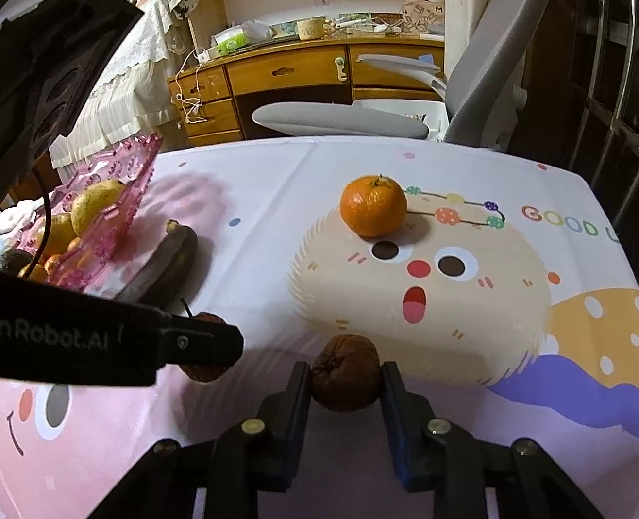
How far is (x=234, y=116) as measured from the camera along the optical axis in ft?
3.738

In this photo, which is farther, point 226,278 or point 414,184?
point 414,184

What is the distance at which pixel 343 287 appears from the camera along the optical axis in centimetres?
18.0

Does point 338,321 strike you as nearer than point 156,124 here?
Yes

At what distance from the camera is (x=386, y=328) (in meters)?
0.156

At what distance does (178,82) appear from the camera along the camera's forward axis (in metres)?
1.049

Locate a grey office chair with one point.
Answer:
[343,119]

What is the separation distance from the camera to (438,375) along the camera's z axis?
0.132 m

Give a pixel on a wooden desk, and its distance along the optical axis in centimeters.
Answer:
[294,74], 93.6 centimeters

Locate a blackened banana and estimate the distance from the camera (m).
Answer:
(164, 263), 0.188 m

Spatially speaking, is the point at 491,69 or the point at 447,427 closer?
the point at 447,427

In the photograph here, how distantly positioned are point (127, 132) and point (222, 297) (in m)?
1.540

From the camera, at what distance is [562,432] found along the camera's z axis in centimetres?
9.2

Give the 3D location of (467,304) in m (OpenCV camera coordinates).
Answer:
(0.086, 0.025, 0.157)

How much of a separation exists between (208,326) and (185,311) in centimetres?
8.8

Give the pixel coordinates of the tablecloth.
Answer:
(256, 186)

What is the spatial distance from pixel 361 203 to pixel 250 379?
0.410 ft

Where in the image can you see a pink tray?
[119,191]

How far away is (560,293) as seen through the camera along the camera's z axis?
147 millimetres

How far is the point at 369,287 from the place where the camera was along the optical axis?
17.7 cm

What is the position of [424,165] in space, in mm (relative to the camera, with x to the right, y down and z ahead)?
(99, -93, 266)

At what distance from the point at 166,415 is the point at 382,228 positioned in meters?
0.177

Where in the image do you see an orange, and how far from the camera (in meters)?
[373, 204], 0.182 meters
